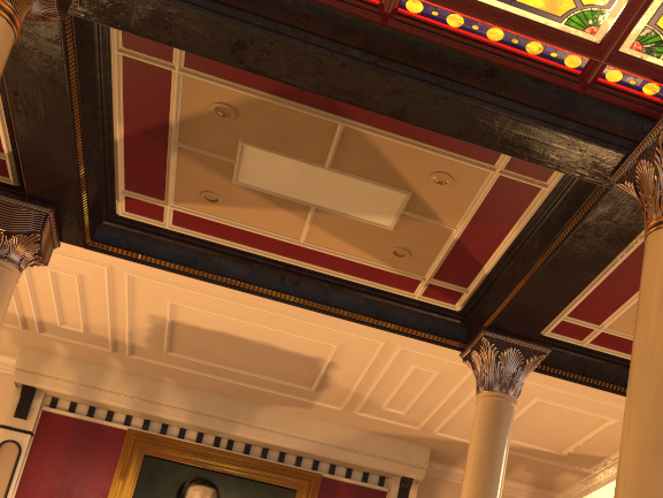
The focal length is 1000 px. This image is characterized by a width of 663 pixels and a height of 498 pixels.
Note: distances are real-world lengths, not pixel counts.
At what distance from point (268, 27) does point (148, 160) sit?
2.35m

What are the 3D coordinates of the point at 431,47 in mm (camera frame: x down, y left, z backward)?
(-1149, -577, -6164)

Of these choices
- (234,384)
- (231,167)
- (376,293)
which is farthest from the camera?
(234,384)

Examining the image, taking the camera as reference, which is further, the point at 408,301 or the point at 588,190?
the point at 408,301

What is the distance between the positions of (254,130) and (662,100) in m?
2.84

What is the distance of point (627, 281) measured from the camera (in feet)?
26.5

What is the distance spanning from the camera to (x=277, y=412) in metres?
12.8

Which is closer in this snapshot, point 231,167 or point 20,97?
point 20,97

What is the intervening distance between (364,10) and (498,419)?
382cm

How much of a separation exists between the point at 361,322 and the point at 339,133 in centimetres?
238

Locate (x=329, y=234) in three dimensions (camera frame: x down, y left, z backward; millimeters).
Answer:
(-111, 18, -8476)

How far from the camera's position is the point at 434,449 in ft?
42.7

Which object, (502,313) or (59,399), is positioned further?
(59,399)

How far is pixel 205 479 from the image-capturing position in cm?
1266

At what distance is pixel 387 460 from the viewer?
12.8m

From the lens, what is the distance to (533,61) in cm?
615

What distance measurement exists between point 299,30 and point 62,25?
1.44 metres

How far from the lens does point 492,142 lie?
6.42 meters

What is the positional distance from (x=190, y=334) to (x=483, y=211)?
15.2 ft

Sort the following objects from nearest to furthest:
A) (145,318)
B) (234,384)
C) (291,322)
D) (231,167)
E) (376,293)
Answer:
(231,167)
(376,293)
(291,322)
(145,318)
(234,384)

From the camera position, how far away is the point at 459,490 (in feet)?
44.1

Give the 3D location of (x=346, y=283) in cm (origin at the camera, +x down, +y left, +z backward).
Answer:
(31, -13, -909)

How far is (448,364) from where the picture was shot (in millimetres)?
10531
